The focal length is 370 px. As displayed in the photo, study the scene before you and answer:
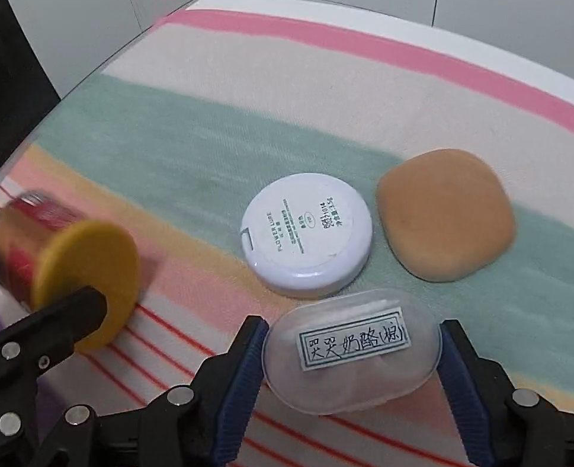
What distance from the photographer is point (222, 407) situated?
7.8 centimetres

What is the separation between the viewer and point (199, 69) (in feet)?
0.819

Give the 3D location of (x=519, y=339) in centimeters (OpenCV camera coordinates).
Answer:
(9.7, 4.6, 12.7)

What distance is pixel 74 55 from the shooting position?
936 mm

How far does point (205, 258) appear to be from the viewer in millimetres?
170

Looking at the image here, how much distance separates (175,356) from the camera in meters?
0.149

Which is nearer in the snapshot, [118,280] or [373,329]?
[373,329]

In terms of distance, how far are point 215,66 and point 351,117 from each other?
0.117 metres

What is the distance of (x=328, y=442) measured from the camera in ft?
0.403

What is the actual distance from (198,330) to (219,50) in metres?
0.215

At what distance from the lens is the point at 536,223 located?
0.152m

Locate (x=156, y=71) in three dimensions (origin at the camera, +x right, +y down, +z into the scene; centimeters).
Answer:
(-10.9, -12.7, 25.9)

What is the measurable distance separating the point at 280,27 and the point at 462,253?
0.767 feet

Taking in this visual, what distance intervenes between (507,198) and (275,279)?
112 mm

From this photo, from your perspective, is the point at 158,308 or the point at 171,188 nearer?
the point at 158,308

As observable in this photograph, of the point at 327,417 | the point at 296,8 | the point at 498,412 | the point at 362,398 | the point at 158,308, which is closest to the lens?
the point at 498,412

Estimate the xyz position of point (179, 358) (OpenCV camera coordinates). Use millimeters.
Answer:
(-48, 54, 148)

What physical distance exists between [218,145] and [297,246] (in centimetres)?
9.1

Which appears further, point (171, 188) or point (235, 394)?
point (171, 188)

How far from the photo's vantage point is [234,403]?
83 mm

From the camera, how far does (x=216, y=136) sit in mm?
209

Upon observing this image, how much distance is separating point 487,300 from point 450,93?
137 mm

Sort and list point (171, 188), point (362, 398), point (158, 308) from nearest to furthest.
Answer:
point (362, 398), point (158, 308), point (171, 188)
